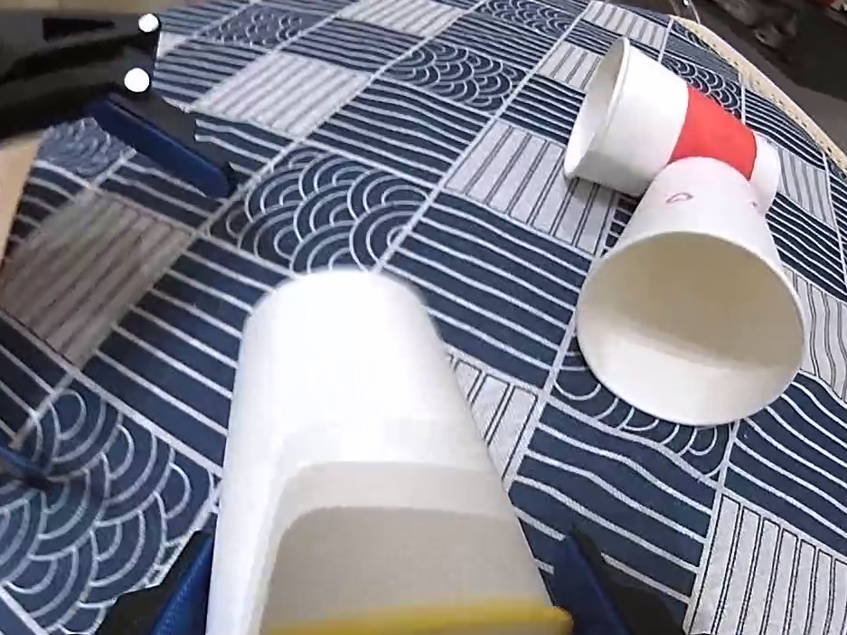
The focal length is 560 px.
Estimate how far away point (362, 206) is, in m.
0.22
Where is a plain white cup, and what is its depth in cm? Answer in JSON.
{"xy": [371, 553], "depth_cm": 8.0}
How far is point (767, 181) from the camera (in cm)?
18.7
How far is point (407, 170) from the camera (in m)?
0.23
